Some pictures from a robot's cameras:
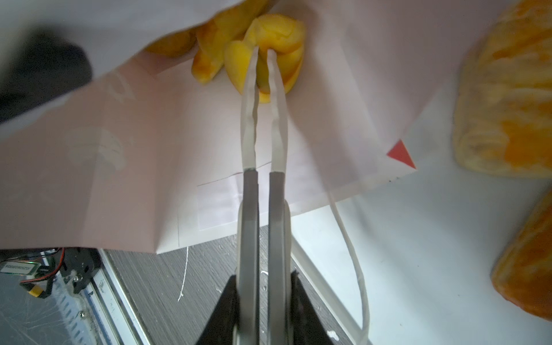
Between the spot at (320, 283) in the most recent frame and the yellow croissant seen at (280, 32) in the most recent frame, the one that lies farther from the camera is the spot at (320, 283) in the most recent frame.
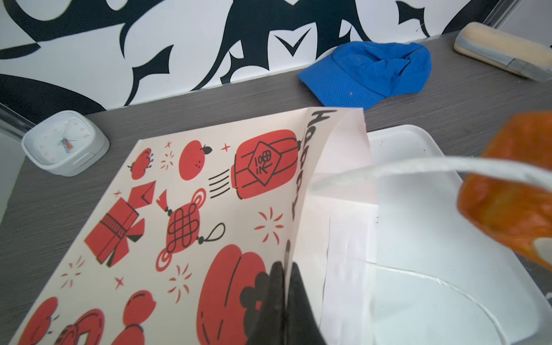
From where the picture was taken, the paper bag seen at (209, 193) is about seven inches away.
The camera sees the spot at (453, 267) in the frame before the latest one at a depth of six inches.
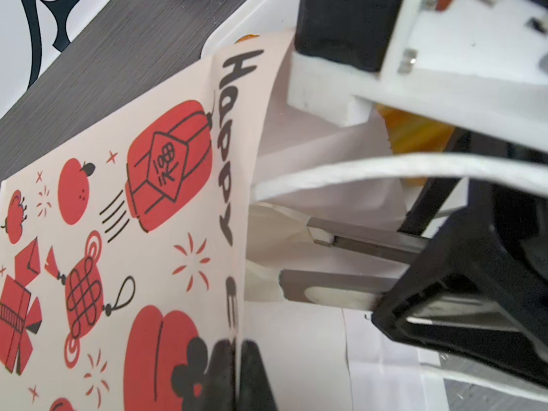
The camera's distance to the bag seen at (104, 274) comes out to six inches.
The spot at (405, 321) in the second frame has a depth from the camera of nine inches.
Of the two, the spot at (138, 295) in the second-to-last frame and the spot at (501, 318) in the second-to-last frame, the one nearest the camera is the spot at (138, 295) in the second-to-last frame.
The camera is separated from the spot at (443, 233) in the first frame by six inches.
